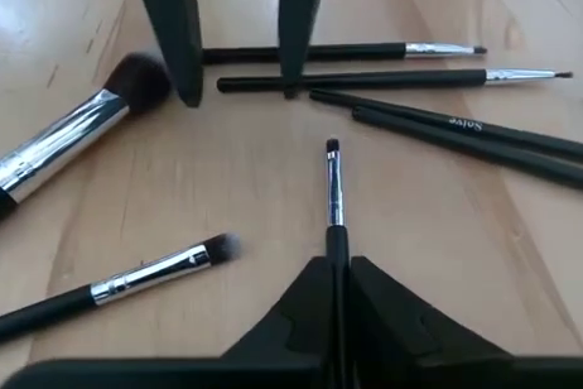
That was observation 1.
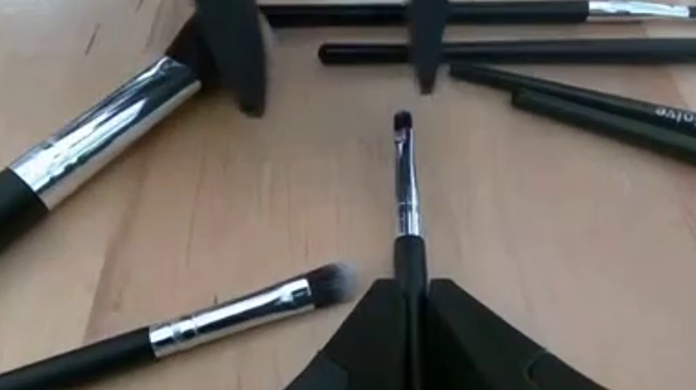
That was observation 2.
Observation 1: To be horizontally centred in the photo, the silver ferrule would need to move right.
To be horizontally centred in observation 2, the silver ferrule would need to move right.
